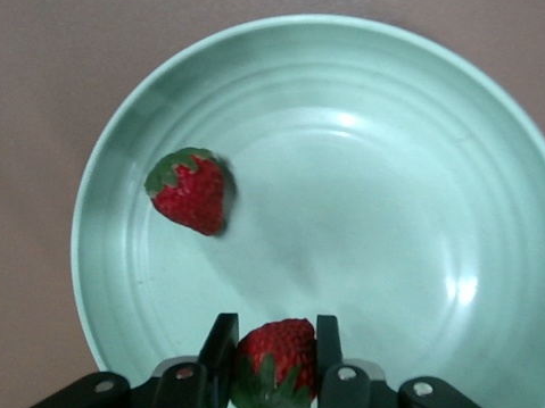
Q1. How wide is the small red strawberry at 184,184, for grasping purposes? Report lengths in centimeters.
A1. 3.0cm.

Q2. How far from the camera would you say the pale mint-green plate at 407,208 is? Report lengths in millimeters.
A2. 180mm.

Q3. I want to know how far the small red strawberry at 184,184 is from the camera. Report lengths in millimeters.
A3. 171mm.

